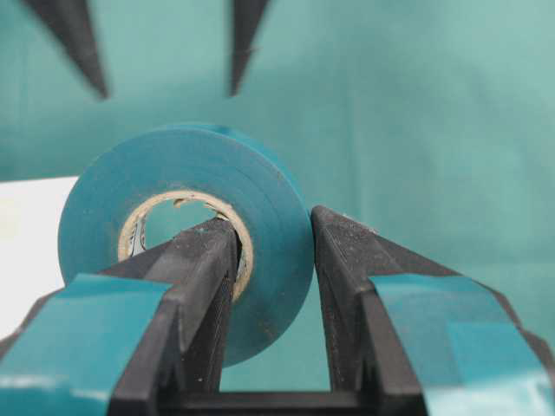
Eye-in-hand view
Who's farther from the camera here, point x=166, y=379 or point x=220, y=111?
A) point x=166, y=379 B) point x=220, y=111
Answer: B) point x=220, y=111
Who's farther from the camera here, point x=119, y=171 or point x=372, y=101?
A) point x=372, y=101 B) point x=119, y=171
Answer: A) point x=372, y=101
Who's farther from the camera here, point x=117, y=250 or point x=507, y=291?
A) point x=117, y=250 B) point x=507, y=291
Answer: B) point x=507, y=291
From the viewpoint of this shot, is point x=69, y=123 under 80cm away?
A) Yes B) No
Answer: A) Yes
